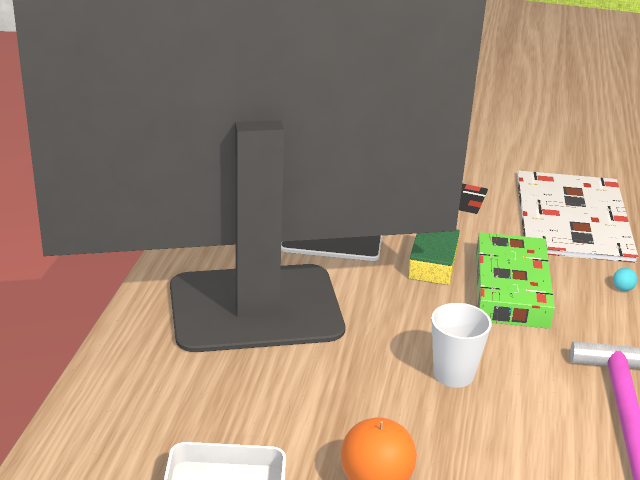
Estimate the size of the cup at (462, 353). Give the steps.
Actual span: about 10.1 cm
Edges: (462, 303), (462, 386)
Apparent span = 386 - 303 = 83 px
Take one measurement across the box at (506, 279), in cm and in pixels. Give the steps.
Actual span: about 9.9 cm
Edges: (477, 276), (551, 284)
Apparent span = sqrt((551 - 477)^2 + (284 - 276)^2) = 74 px
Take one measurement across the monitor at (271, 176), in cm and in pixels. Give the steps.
Actual span: about 52.9 cm
Edges: (34, 176), (462, 176)
Apparent span = 462 - 34 = 428 px
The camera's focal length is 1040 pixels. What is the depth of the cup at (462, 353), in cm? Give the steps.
Depth = focal length * actual span / apparent span = 1040 * 10.1 / 83 = 126.6 cm
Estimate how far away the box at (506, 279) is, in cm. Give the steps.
Depth = focal length * actual span / apparent span = 1040 * 9.9 / 74 = 139.1 cm
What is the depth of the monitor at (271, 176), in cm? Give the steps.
Depth = focal length * actual span / apparent span = 1040 * 52.9 / 428 = 128.5 cm
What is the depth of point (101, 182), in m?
1.250
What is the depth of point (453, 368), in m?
1.257
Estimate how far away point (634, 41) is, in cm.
228.3
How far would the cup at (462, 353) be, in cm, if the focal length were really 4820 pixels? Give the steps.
Depth = focal length * actual span / apparent span = 4820 * 10.1 / 83 = 586.5 cm
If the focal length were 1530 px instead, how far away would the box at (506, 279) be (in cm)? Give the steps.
Depth = focal length * actual span / apparent span = 1530 * 9.9 / 74 = 204.7 cm
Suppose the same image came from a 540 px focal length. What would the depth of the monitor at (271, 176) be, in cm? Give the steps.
Depth = focal length * actual span / apparent span = 540 * 52.9 / 428 = 66.7 cm
